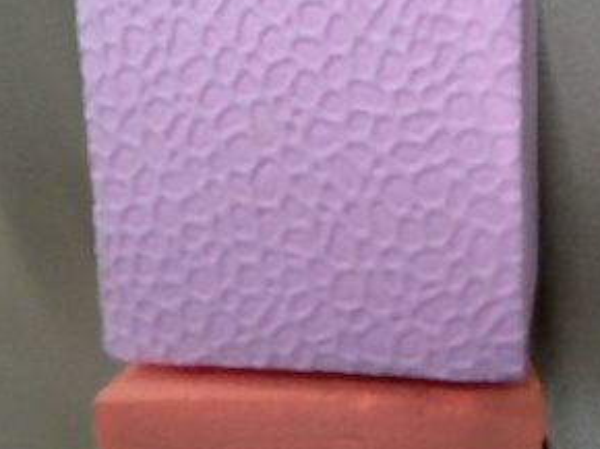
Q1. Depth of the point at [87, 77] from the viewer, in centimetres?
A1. 11.3 centimetres.

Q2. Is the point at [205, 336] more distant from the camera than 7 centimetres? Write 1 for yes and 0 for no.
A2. 1

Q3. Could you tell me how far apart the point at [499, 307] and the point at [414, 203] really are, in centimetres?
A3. It's about 1.7 centimetres.

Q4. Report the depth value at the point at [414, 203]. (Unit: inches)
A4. Its depth is about 3.9 inches.

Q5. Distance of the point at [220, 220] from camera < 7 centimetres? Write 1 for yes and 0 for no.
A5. 0

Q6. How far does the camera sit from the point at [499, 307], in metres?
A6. That's 0.099 metres.

